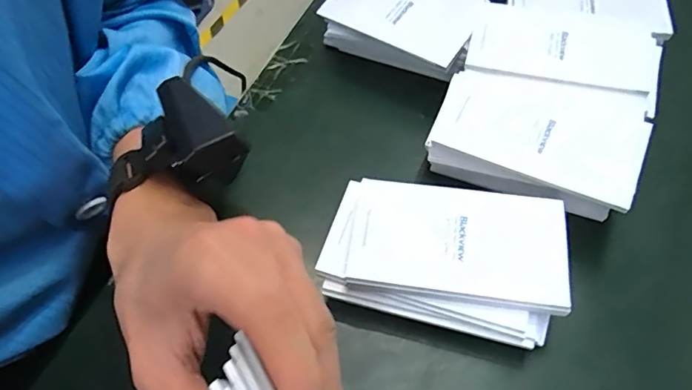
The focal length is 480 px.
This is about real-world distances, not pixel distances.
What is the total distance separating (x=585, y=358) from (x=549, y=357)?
2.0cm

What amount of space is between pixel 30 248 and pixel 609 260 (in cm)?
34.2

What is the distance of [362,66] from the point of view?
425 millimetres

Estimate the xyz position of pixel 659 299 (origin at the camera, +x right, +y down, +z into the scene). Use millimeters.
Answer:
(188, 62, 290)

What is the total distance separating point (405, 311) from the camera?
274 millimetres

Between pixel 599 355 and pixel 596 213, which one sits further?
pixel 596 213

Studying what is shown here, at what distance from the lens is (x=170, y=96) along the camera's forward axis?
0.27 metres

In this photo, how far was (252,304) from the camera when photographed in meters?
0.17

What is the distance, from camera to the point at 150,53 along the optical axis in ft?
1.01

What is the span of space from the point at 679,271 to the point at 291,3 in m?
1.41

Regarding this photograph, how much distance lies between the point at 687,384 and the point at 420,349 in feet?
0.47

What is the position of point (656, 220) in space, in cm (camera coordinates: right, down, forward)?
(21.0, 1.7, 32.8)

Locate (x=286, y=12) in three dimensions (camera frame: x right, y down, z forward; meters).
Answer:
(-0.187, -0.569, 1.514)

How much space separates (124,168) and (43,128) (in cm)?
4.8

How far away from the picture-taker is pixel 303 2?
148.0cm

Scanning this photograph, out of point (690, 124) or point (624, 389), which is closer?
point (624, 389)

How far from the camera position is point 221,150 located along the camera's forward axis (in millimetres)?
253

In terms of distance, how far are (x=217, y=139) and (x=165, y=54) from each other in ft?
0.35

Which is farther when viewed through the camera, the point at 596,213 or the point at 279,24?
the point at 279,24

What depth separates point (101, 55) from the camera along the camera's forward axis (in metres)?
0.31

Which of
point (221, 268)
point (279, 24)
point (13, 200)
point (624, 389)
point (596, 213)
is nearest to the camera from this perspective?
point (221, 268)

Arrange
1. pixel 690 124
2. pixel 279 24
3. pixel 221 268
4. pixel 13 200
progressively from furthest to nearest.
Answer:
pixel 279 24 → pixel 690 124 → pixel 13 200 → pixel 221 268

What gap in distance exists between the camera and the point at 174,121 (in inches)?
10.26
